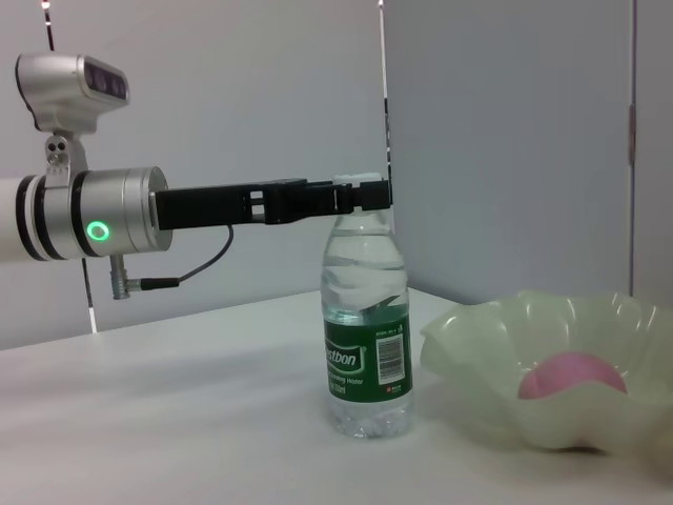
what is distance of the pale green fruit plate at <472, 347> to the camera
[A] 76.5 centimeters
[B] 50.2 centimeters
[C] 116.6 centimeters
B

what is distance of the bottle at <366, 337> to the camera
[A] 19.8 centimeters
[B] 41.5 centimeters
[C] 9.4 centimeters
B

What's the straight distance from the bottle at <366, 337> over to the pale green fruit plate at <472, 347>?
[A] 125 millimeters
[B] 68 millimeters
A

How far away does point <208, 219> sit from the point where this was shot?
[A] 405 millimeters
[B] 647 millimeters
A

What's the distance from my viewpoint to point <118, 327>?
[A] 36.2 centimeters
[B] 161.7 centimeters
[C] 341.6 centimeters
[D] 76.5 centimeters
D

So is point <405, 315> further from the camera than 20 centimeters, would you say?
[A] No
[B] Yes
B

